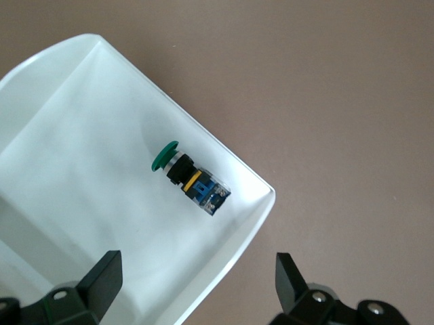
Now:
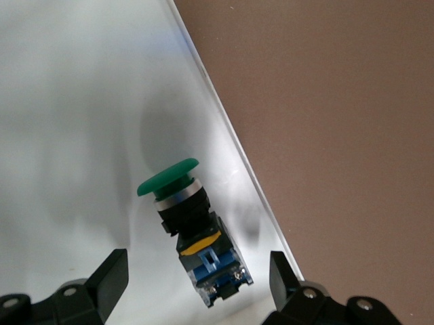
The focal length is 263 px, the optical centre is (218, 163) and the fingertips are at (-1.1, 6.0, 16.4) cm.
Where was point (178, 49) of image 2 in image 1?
[146, 87]
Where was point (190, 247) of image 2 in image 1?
[187, 184]
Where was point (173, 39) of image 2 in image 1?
[141, 84]
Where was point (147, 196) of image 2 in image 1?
[158, 170]
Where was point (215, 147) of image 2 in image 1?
[187, 132]
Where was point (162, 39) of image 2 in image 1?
[135, 86]
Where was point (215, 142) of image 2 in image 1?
[186, 129]
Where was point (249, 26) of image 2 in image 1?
[190, 51]
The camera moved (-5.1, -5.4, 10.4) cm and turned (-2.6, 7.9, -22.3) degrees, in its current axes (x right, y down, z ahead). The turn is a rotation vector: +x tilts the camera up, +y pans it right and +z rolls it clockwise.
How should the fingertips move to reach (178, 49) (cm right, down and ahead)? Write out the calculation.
Match in image 1: (146, 87)
Lens distortion: small
With the camera's turn undone = (146, 87) rotated by (2.6, -7.9, 22.3) degrees = (144, 41)
Disparity in x = 144 − 178 = -34 px
Pixels from centre = 144 − 218 = -74 px
Depth = (focal length × move right − pixels from centre × move ahead) / disparity = (263 × (-5.1) − (-74) × 10.4) / (-34) = (-1341.3 − (-769.6)) / (-34) = -571.7 / (-34) = 16.8 cm
Right of the camera = (x − centre x) × depth / focal length = (178 − 218) × 16.8 / 263 = -2.6 cm
Down from the camera = (y − centre y) × depth / focal length = (49 − 163) × 16.8 / 263 = -7.3 cm
Offset = (right, down, depth) − fingertips = (-2.6, -7.3, 16.8) − (-1.1, 6.0, 16.4) = (-1.5, -13.3, 0.4) cm
Between the fingers? no
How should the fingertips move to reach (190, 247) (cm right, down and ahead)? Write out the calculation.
Match in image 1: (187, 184)
Lens distortion: small
With the camera's turn undone = (187, 184) rotated by (2.6, -7.9, 22.3) degrees = (147, 152)
Disparity in y = 152 − 247 = -95 px
Pixels from centre = 152 − 163 = -11 px
Depth = (focal length × move down − pixels from centre × move ahead) / disparity = (263 × (-5.4) − (-11) × 10.4) / (-95) = (-1420.2 − (-114.4)) / (-95) = -1305.8 / (-95) = 13.7 cm
Right of the camera = (x − centre x) × depth / focal length = (190 − 218) × 13.7 / 263 = -1.5 cm
Down from the camera = (y − centre y) × depth / focal length = (247 − 163) × 13.7 / 263 = 4.4 cm
Offset = (right, down, depth) − fingertips = (-1.5, 4.4, 13.7) − (-1.1, 6.0, 16.4) = (-0.4, -1.6, -2.7) cm
Between the fingers? no
